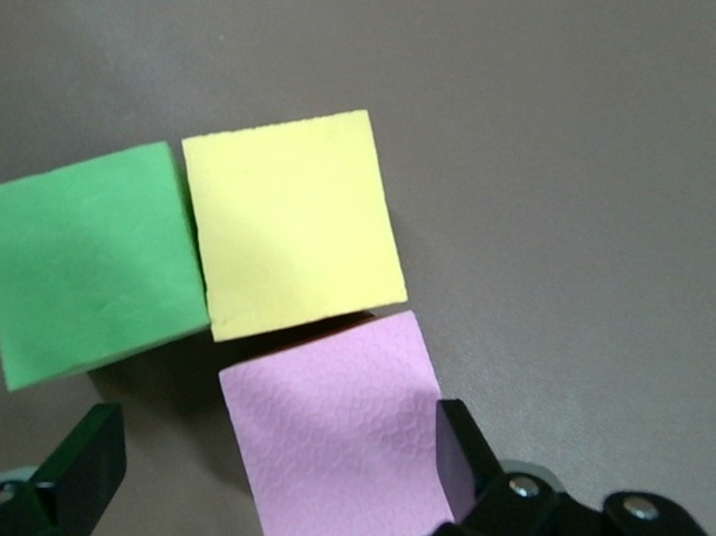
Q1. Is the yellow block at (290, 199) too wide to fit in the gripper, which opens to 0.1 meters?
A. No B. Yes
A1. A. No

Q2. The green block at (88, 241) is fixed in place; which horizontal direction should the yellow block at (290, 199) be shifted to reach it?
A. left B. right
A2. A. left

